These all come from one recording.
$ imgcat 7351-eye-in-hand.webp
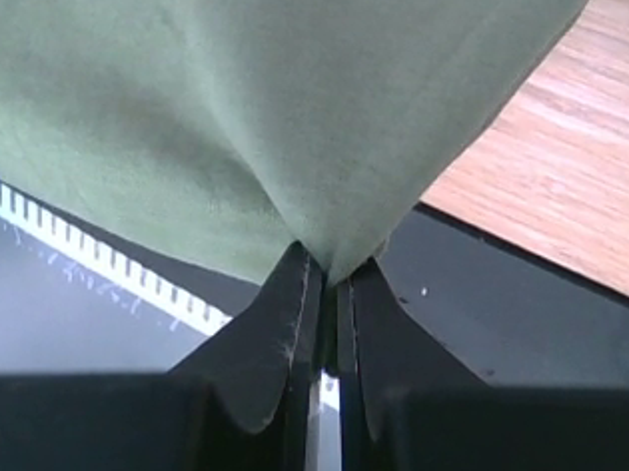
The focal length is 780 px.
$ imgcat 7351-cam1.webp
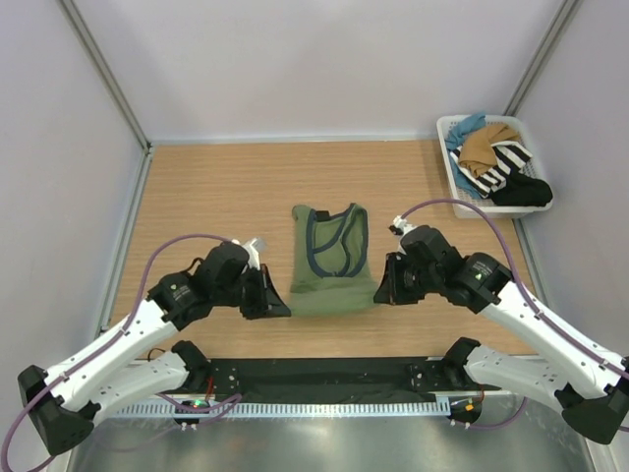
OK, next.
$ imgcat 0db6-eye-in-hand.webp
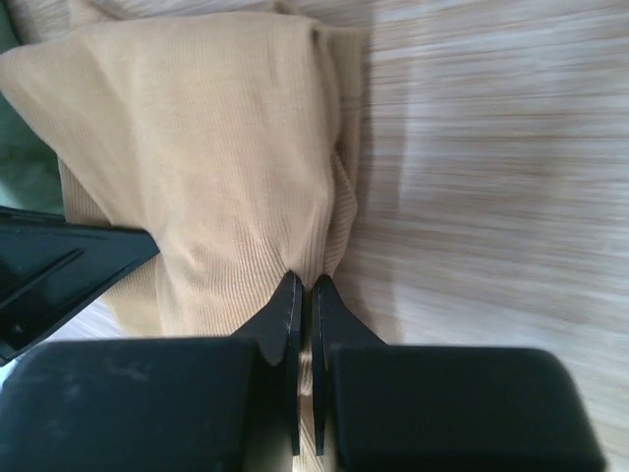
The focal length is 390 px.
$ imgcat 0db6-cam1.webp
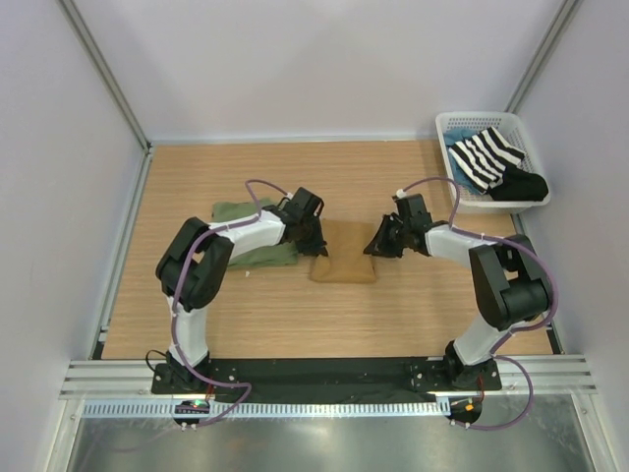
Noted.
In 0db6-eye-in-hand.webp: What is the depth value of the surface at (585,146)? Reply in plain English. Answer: About 0.095 m from the camera.
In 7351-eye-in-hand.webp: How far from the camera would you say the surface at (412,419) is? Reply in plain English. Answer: 0.035 m, roughly.
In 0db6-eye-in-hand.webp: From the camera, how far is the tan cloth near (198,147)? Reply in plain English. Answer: It's 0.149 m away.
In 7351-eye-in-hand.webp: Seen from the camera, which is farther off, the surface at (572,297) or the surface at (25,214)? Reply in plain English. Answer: The surface at (25,214), I'd say.
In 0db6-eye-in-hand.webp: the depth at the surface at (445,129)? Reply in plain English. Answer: Roughly 0.113 m.
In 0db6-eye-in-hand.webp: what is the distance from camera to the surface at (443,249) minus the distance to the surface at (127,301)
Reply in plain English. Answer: Looks like -0.092 m.
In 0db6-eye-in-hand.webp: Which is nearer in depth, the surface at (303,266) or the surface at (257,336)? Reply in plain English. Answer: Closer: the surface at (257,336)
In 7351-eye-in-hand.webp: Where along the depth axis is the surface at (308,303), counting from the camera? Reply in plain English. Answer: That's 0.107 m.
